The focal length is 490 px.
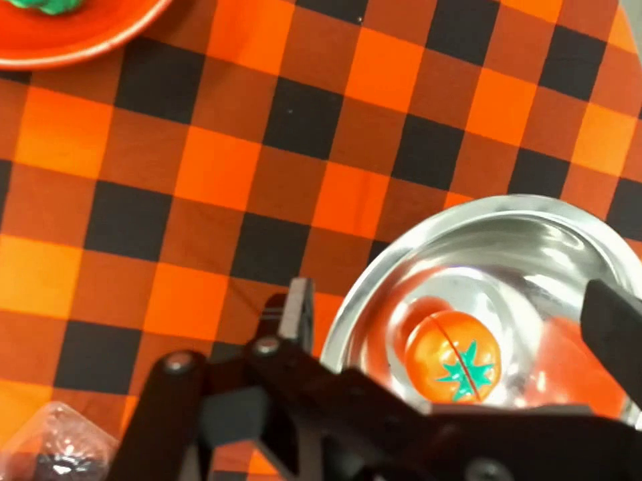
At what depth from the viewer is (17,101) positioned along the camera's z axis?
0.264m

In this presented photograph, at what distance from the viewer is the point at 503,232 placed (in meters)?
0.268

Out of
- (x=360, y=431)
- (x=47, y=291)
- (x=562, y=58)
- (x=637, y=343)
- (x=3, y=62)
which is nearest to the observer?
(x=360, y=431)

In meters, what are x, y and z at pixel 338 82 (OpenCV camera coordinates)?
(0.010, -0.093, 0.288)

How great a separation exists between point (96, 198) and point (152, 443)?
21.7 cm

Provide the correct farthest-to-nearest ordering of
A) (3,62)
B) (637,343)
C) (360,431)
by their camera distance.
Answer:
(3,62), (637,343), (360,431)

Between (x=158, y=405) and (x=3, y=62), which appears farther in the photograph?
(x=3, y=62)

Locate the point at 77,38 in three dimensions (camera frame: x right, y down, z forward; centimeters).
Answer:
(-12.0, -10.1, 25.3)

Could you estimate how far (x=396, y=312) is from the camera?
12.09 inches

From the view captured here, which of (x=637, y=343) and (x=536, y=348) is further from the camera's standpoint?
(x=536, y=348)

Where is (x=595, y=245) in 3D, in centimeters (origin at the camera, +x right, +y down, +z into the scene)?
(14.9, 0.3, 25.7)

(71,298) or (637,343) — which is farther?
(71,298)

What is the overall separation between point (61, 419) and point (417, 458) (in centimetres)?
27.6

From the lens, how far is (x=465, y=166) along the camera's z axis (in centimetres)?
30.7

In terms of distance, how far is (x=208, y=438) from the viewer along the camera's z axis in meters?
0.111

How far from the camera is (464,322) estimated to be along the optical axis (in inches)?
11.33

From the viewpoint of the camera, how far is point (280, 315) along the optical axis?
13.9 centimetres

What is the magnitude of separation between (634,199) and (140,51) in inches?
13.05

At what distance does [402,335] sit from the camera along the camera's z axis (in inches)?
11.92

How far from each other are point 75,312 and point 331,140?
17.4 cm

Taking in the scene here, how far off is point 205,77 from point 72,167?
8.6 centimetres

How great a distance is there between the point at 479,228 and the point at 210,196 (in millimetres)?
151

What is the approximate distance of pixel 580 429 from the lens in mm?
90
